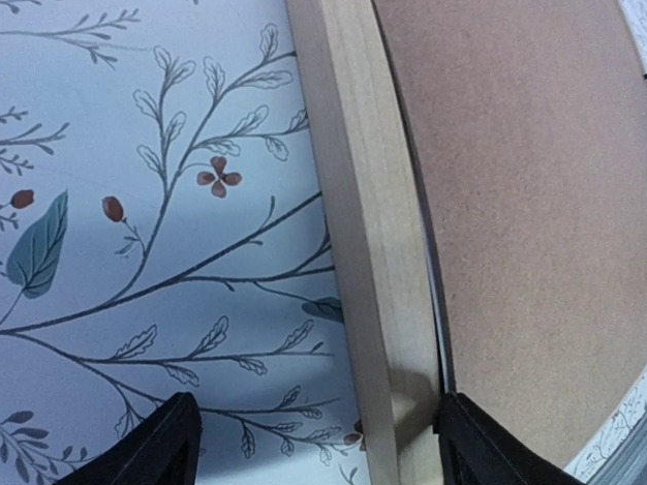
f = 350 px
### depth of the spot at pixel x=185, y=222
No need to be exact. Reply in plain English.
Its depth is about 4 inches.

### Depth of the spot at pixel x=559, y=374 minus depth of the spot at pixel x=353, y=363? No need to be exact. Reply in plain English.
2 inches behind.

### What's the distance to the spot at pixel x=121, y=388 from the camera position? No need to be exact. Reply in plain English.
Roughly 3 inches.

### In terms of distance from the camera, does the spot at pixel x=331, y=16 exceed the spot at pixel x=295, y=76? Return a boolean.
false

### how far apart the spot at pixel x=331, y=16 and the spot at pixel x=411, y=194
No need to be exact. Reply in plain English.
It comes to 2 inches.

### What distance is the spot at pixel x=411, y=194 from the camera at? No need to be exact. Reply in plain English.
Somewhere near 4 inches.

